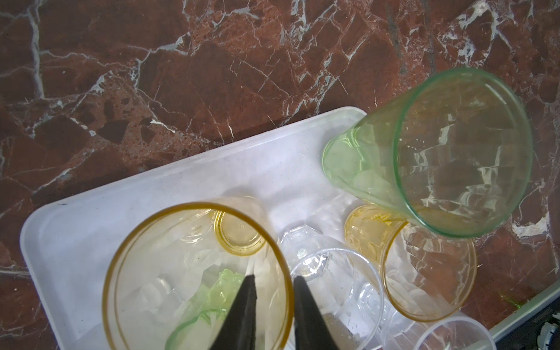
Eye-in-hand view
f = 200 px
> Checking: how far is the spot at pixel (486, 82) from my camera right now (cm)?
10.8
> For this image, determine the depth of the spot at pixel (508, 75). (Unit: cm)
27.8
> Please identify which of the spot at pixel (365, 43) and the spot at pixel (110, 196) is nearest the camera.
spot at pixel (110, 196)
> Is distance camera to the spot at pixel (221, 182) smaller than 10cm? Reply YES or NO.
NO
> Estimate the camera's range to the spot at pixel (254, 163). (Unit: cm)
22.9
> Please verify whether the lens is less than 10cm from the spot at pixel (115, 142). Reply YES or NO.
NO
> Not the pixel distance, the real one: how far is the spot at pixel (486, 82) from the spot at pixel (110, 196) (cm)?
31.1
